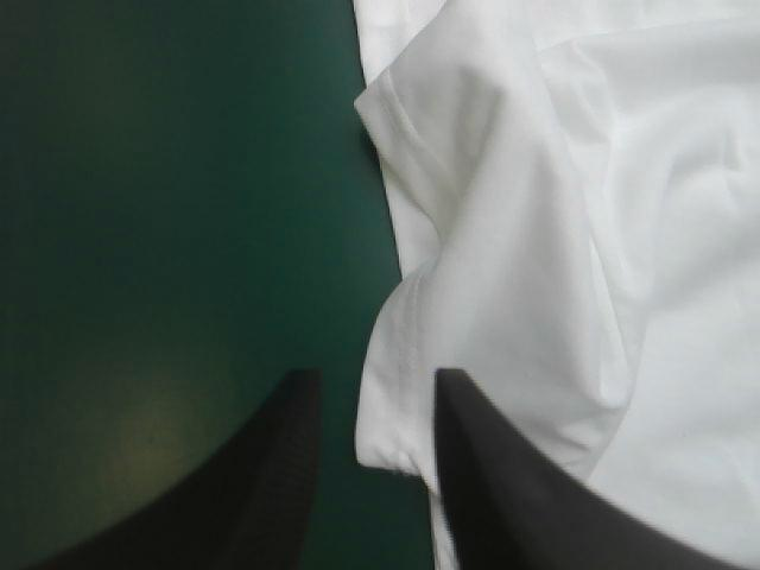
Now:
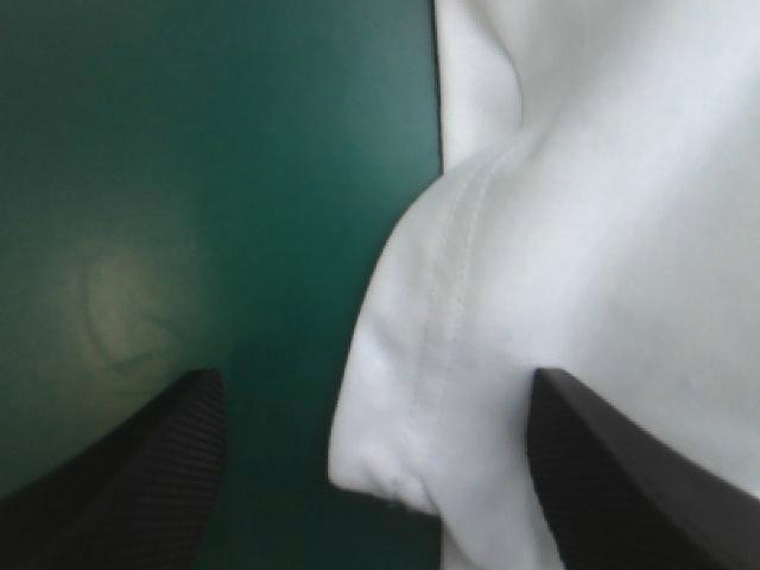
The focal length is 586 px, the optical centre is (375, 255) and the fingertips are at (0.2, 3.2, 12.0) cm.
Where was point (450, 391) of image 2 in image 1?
[417, 401]
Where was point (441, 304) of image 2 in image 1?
[405, 350]
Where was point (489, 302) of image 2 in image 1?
[428, 344]
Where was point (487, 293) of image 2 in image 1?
[426, 340]
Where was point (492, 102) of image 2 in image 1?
[422, 240]
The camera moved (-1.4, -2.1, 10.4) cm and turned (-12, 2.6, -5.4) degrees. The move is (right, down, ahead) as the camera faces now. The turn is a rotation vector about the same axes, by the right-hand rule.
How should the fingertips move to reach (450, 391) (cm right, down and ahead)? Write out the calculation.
In image 1: (417, 401)
Lens distortion: small
With the camera's turn undone = (417, 401) rotated by (12, -2.6, 5.4) degrees = (382, 277)
Disparity in y = 277 − 391 = -114 px
Pixels from centre = 277 − 255 = 22 px
Depth = (focal length × move down − pixels from centre × move ahead) / disparity = (586 × (-2.1) − 22 × 10.4) / (-114) = (-1230.6 − 228.8) / (-114) = -1459.4 / (-114) = 12.8 cm
Right of the camera = (x − centre x) × depth / focal length = (450 − 375) × 12.8 / 586 = 1.6 cm
Down from the camera = (y − centre y) × depth / focal length = (391 − 255) × 12.8 / 586 = 3.0 cm
Offset = (right, down, depth) − fingertips = (1.6, 3.0, 12.8) − (0.2, 3.2, 12.0) = (1.4, -0.2, 0.8) cm
Between the fingers? maybe
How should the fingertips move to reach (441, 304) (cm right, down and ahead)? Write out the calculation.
In image 1: (405, 350)
Lens distortion: small
With the camera's turn undone = (405, 350) rotated by (12, -2.6, 5.4) degrees = (375, 228)
Disparity in y = 228 − 304 = -76 px
Pixels from centre = 228 − 255 = -27 px
Depth = (focal length × move down − pixels from centre × move ahead) / disparity = (586 × (-2.1) − (-27) × 10.4) / (-76) = (-1230.6 − (-280.8)) / (-76) = -949.8 / (-76) = 12.5 cm
Right of the camera = (x − centre x) × depth / focal length = (441 − 375) × 12.5 / 586 = 1.4 cm
Down from the camera = (y − centre y) × depth / focal length = (304 − 255) × 12.5 / 586 = 1.0 cm
Offset = (right, down, depth) − fingertips = (1.4, 1.0, 12.5) − (0.2, 3.2, 12.0) = (1.2, -2.2, 0.5) cm
Between the fingers? maybe
